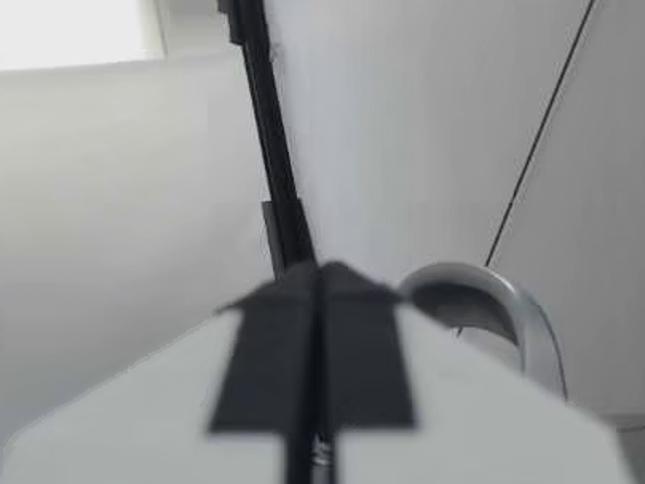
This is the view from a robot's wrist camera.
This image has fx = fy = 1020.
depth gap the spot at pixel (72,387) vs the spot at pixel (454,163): 9.4 in.
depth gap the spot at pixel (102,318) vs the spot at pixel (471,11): 11.6 in.
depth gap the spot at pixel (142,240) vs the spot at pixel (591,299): 14.9 in.
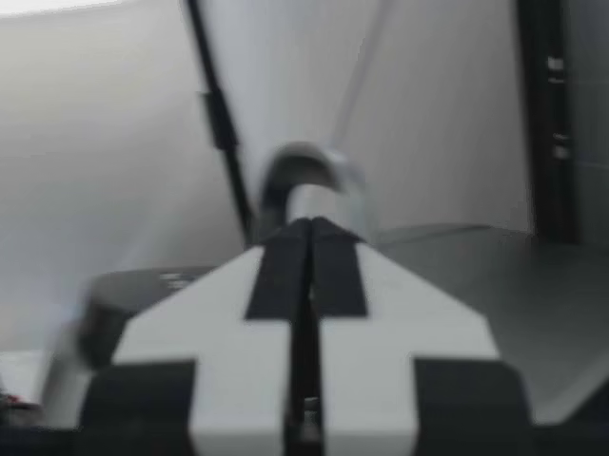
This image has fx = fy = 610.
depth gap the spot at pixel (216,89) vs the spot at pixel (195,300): 31.0 in.
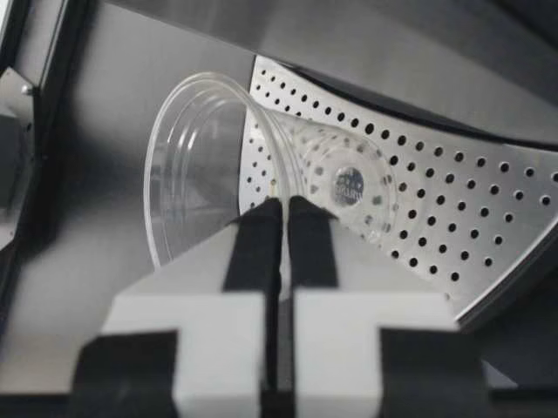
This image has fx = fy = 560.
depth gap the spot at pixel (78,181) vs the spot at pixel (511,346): 11.6 in.
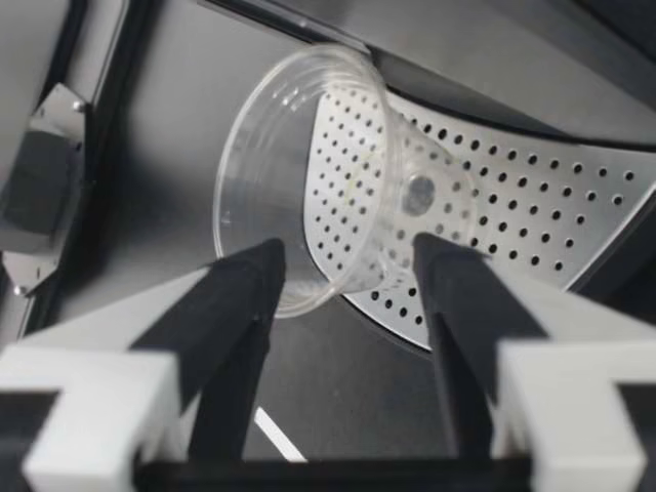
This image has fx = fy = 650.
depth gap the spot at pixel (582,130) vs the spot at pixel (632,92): 2.3 in.
